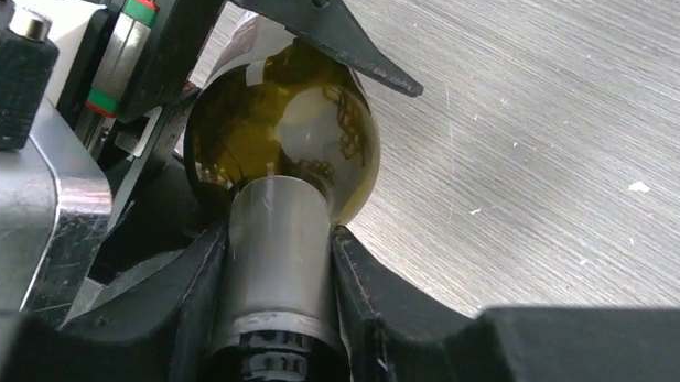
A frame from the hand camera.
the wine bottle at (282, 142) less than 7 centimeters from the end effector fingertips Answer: yes
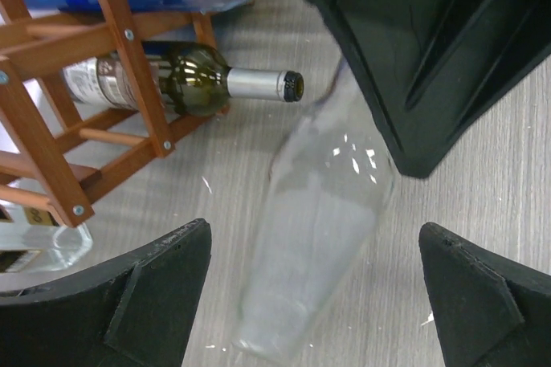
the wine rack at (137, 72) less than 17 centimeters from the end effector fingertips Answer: no
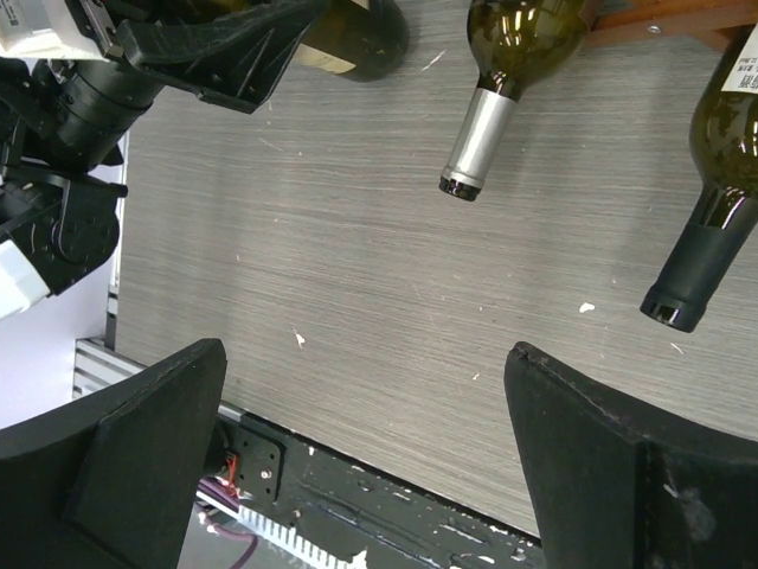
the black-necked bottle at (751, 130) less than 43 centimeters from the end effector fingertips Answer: yes
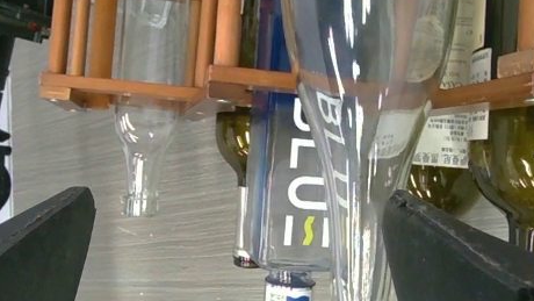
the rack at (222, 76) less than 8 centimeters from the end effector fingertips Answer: no
